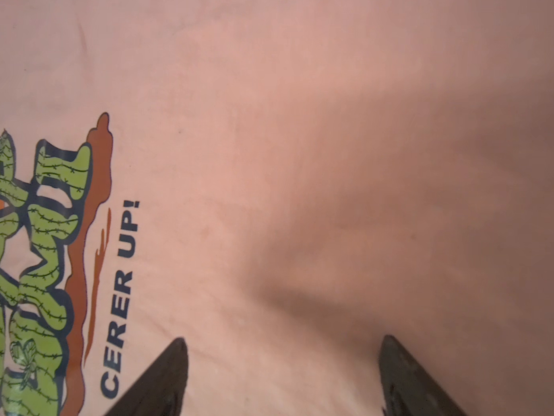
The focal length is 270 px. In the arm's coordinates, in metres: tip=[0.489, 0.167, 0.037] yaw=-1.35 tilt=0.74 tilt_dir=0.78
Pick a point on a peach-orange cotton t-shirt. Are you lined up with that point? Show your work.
Peach-orange cotton t-shirt: at (278, 163)
Going straight down, the gripper lands at: (299, 335)
Gap right in the image ≈ -0.008 m
Gap up in the image ≈ 0.067 m
Image right, in the arm's axes = (cos(yaw), sin(yaw)) = (cos(-1.35), sin(-1.35)) = (0.219, -0.976)
Image up, in the arm's axes = (-sin(yaw), cos(yaw)) = (0.976, 0.219)
Move = gap right × image right + gap up × image up = -0.008 × (0.219, -0.976) + 0.067 × (0.976, 0.219) = (0.064, 0.022) m
New position = tip + move = (0.489, 0.167) + (0.064, 0.022) = (0.553, 0.189) m
Distance to move = √(0.064² + 0.022²) = 0.068 m
Lined up (within 0.02 m)? 0.068 ≥ 0.02, so no
